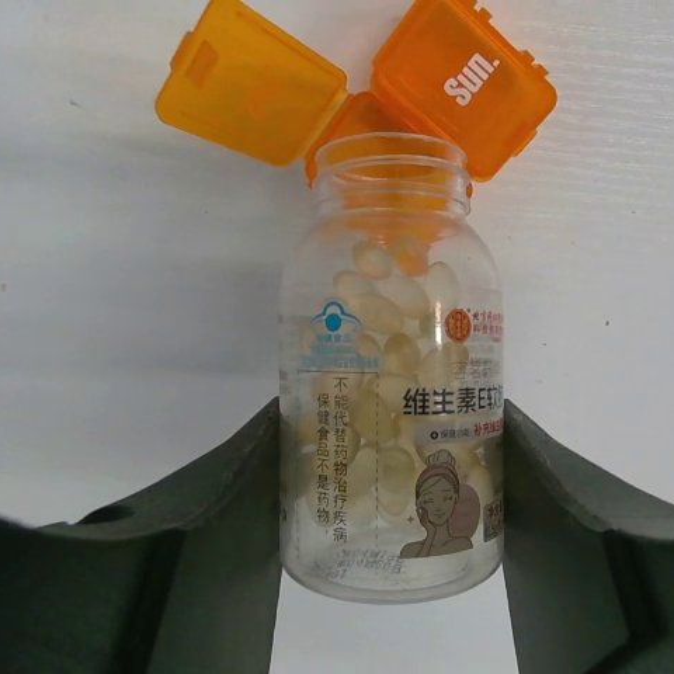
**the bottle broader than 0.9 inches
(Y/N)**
Y

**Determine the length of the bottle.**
3.7 inches

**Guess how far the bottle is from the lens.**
4.3 inches

